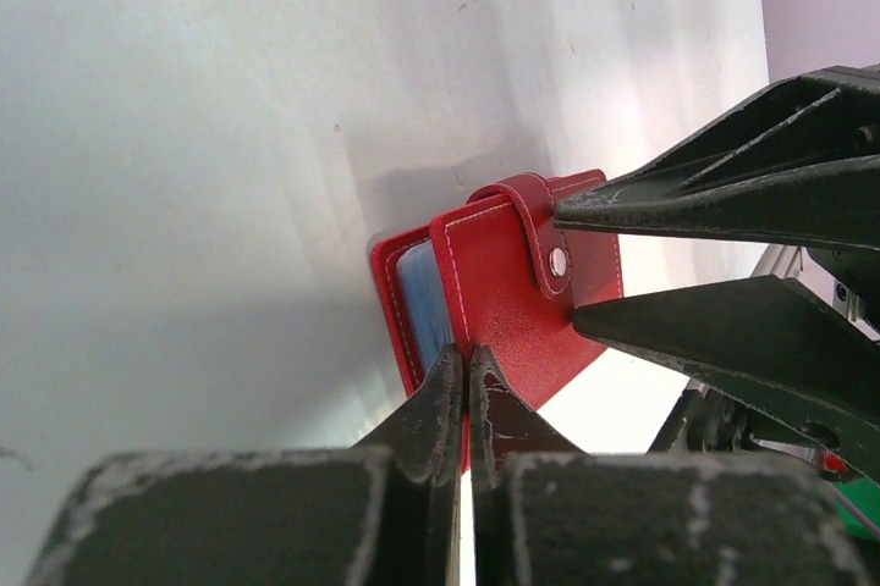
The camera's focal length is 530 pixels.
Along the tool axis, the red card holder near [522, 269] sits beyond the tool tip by 3 centimeters.
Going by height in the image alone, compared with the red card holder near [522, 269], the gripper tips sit lower.
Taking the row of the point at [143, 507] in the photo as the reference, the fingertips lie above it.
